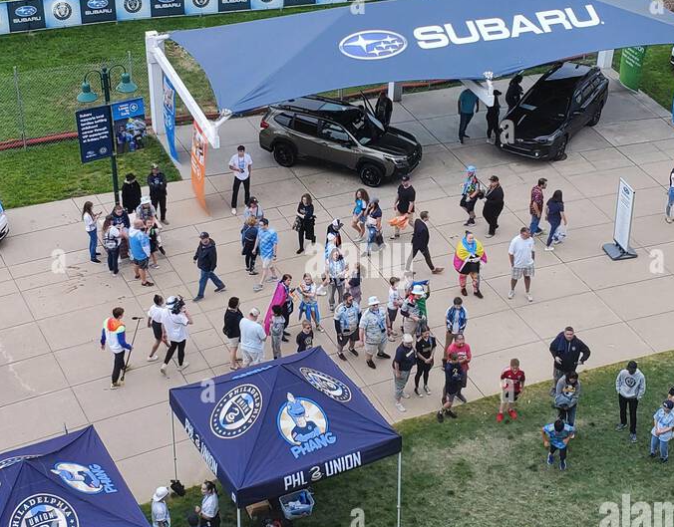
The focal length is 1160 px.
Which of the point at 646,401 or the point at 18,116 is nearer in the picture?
the point at 646,401

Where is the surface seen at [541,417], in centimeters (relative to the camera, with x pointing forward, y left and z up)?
(1889, -337, -254)

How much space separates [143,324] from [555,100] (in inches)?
480

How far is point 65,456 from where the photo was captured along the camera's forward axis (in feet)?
49.0

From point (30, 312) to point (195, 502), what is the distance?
20.4 feet

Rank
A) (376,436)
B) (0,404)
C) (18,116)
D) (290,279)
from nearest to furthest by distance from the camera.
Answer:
(376,436) < (0,404) < (290,279) < (18,116)

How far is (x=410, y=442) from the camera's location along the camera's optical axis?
18.4 metres

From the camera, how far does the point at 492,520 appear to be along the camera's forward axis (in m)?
16.7

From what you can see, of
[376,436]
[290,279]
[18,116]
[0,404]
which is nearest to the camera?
[376,436]

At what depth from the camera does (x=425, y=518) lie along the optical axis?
1675 cm

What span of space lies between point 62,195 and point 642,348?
12707mm

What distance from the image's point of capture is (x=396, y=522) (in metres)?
16.7

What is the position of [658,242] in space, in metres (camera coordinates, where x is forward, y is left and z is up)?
(24.01, -6.69, 0.43)

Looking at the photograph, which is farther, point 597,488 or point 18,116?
point 18,116

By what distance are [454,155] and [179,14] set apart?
34.5 ft

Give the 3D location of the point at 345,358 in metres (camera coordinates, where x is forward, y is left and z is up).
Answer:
(20.47, -0.15, -1.68)

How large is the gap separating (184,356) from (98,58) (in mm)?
13677

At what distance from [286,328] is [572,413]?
542cm

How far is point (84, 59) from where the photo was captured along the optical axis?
1228 inches

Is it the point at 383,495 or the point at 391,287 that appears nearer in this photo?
the point at 383,495

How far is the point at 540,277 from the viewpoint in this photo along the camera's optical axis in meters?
22.8

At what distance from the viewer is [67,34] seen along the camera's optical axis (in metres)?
32.3

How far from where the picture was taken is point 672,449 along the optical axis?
59.4 feet
